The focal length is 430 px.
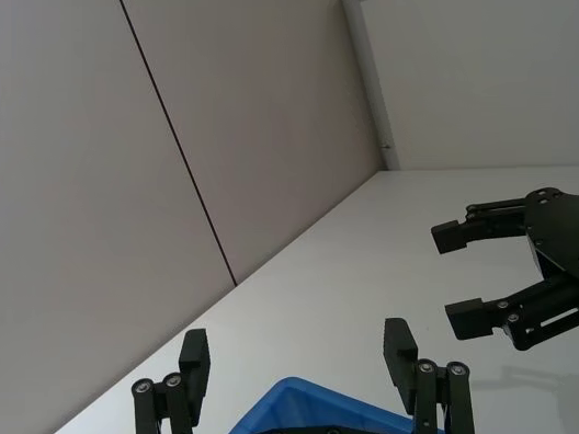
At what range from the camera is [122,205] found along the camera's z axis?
19.76 inches

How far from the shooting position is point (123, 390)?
48.9 centimetres

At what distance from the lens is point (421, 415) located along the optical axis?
0.148 metres

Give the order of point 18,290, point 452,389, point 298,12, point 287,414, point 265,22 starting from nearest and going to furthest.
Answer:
point 452,389 < point 287,414 < point 18,290 < point 265,22 < point 298,12

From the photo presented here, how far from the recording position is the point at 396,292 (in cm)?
51.5

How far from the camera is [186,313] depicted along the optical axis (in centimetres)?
57.7

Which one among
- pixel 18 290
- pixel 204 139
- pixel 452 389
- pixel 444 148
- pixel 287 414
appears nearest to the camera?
pixel 452 389

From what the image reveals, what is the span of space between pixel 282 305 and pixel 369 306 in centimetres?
11.4

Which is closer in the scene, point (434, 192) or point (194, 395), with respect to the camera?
point (194, 395)

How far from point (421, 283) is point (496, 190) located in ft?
0.792

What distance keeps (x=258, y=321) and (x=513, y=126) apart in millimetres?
486

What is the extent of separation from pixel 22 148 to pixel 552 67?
674mm

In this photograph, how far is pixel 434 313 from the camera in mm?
463

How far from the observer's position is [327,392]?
0.311 metres

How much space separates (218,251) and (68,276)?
205 mm

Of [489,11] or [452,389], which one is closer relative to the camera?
[452,389]

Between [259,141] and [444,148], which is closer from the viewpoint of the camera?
[259,141]

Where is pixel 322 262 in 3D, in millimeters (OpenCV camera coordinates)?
(47, 64, 627)

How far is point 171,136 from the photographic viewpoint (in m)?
0.546

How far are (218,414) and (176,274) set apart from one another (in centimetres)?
19.7

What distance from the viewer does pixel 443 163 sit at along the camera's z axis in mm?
771

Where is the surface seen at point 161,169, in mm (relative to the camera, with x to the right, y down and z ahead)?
(-162, -60, 538)

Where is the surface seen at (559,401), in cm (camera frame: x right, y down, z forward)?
(20.1, 13.7, 33.6)
